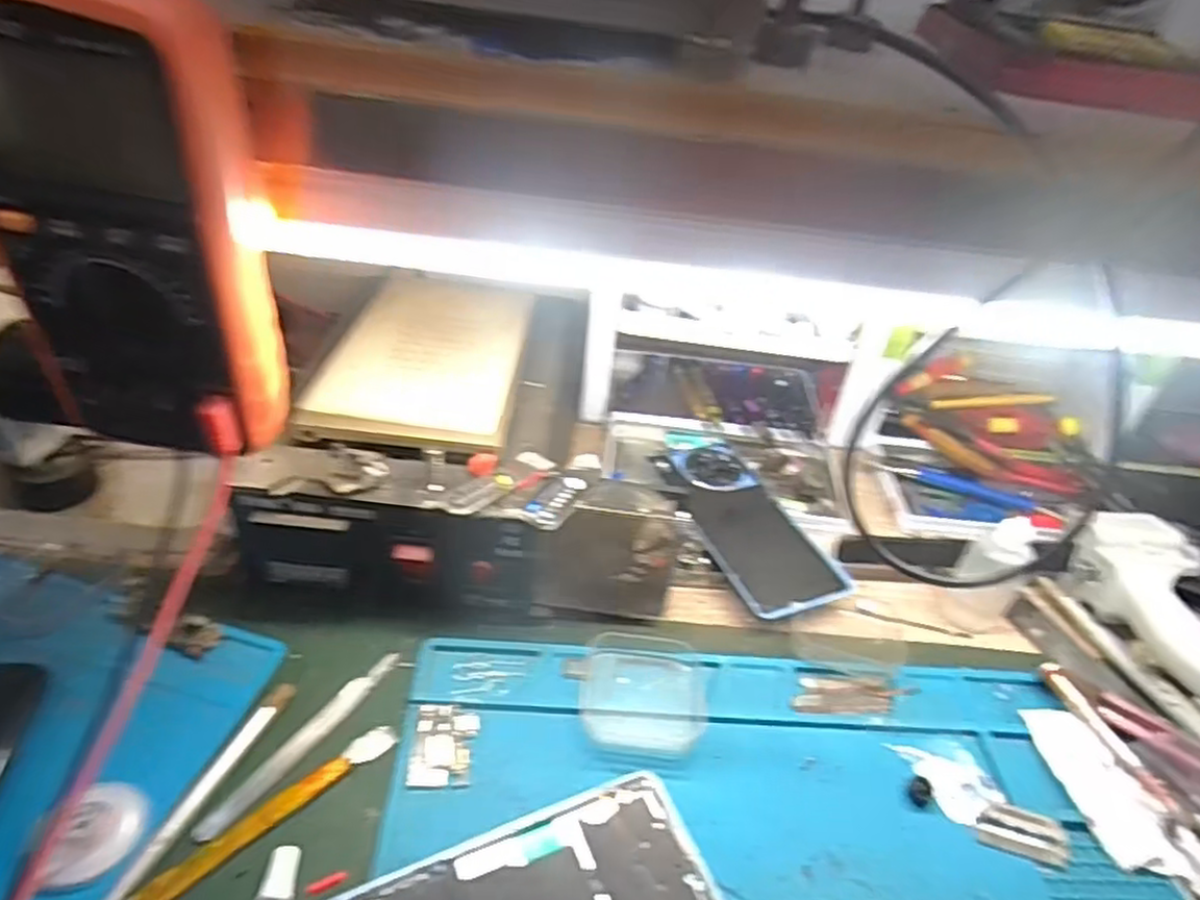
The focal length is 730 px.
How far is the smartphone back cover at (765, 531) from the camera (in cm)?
50.5
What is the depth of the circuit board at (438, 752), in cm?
36.8
